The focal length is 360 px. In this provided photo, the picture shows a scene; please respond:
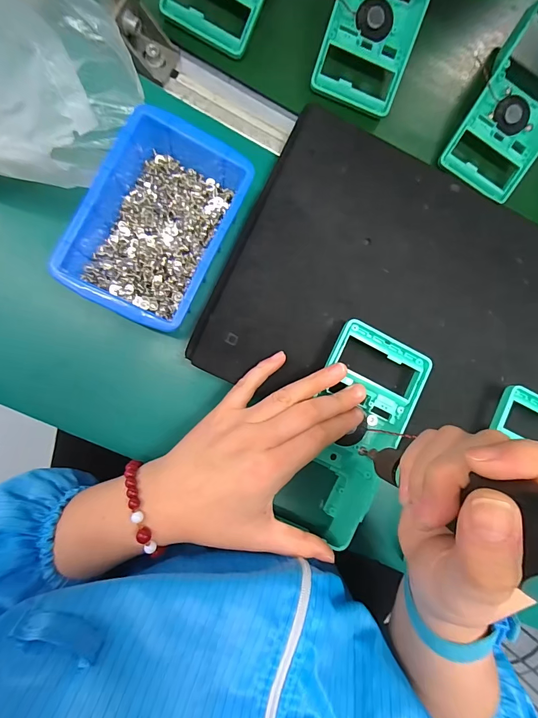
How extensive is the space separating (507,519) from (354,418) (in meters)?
0.160

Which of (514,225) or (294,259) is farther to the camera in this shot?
(514,225)

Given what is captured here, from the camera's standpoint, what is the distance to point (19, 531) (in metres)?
0.240

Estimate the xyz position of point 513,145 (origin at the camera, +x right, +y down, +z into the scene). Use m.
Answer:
(0.243, -0.212, 0.357)

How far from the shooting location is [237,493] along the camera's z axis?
9.72 inches

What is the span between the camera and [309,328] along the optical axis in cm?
30.3

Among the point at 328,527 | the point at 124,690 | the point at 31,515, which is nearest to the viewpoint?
the point at 124,690

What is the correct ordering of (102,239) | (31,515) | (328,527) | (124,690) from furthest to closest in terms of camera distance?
(328,527) > (102,239) > (31,515) > (124,690)

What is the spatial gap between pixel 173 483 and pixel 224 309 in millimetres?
138

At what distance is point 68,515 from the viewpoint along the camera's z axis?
10.04 inches

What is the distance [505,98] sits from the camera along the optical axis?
1.137 ft

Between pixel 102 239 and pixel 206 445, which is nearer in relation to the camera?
pixel 206 445

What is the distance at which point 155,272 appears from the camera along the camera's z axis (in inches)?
11.64

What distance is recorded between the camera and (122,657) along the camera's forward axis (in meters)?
0.186

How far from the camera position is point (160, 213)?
0.305 metres

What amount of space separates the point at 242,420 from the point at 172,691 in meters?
0.153

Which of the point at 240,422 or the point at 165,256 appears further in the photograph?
the point at 165,256

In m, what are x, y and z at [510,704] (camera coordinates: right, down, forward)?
(0.166, 0.238, 0.247)

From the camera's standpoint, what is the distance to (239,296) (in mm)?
297

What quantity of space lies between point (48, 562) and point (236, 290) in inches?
9.26

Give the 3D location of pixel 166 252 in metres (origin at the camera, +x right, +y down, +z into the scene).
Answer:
(-0.087, -0.090, 0.304)

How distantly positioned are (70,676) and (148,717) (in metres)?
0.044

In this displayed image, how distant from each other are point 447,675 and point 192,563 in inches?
7.43
